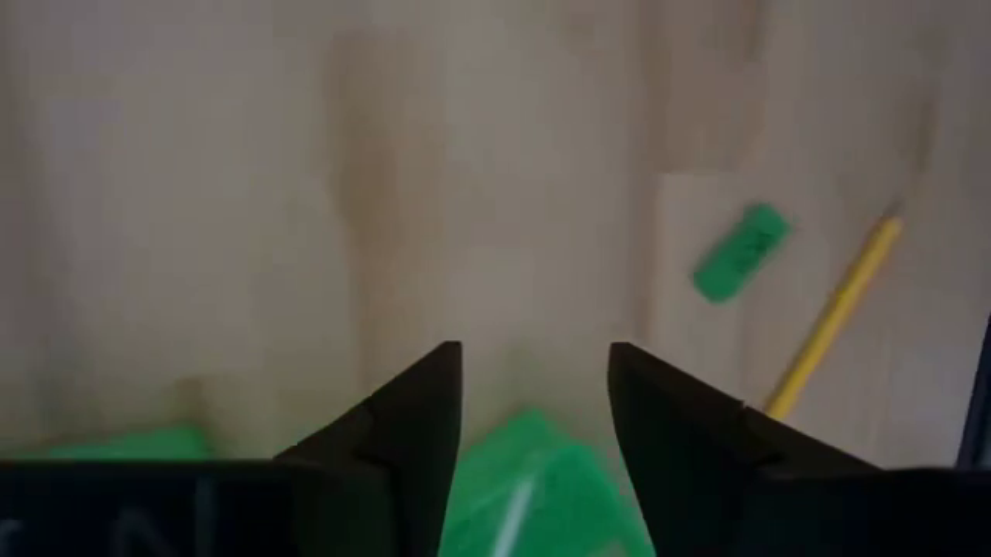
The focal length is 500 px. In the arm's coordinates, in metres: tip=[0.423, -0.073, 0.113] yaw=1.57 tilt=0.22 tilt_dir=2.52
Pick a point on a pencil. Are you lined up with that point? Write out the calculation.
Pencil: pixel (838, 316)
Spot straight below the gripper: (489, 280)
Gap right in the image ≈ 0.179 m
Gap up in the image ≈ -0.023 m
Image right, in the arm's axes = (cos(yaw), sin(yaw)) = (cos(1.57), sin(1.57)) = (0.001, 1.000)
Image up, in the arm's axes = (-sin(yaw), cos(yaw)) = (-1.000, 0.001)
Move = gap right * image right + gap up * image up = 0.179 * (0.001, 1.000) + (-0.023) * (-1.000, 0.001) = (0.023, 0.179) m
New position = tip + move = (0.423, -0.073) + (0.023, 0.179) = (0.446, 0.106) m
Length of the move = sqrt(0.023^2 + 0.179^2) = 0.180 m
Lined up (within 0.02 m)? 0.180 >= 0.02, so no
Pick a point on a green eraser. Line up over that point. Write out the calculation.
Green eraser: pixel (740, 252)
Spot straight below the gripper: (489, 280)
Gap right in the image ≈ 0.121 m
Gap up in the image ≈ 0.011 m
Image right, in the arm's axes = (cos(yaw), sin(yaw)) = (cos(1.57), sin(1.57)) = (0.001, 1.000)
Image up, in the arm's axes = (-sin(yaw), cos(yaw)) = (-1.000, 0.001)
Move = gap right * image right + gap up * image up = 0.121 * (0.001, 1.000) + 0.011 * (-1.000, 0.001) = (-0.011, 0.121) m
New position = tip + move = (0.423, -0.073) + (-0.011, 0.121) = (0.412, 0.048) m
Length of the move = sqrt((-0.011)^2 + 0.121^2) = 0.121 m
Lined up before the move (within 0.02 m)? 0.121 >= 0.02, so no
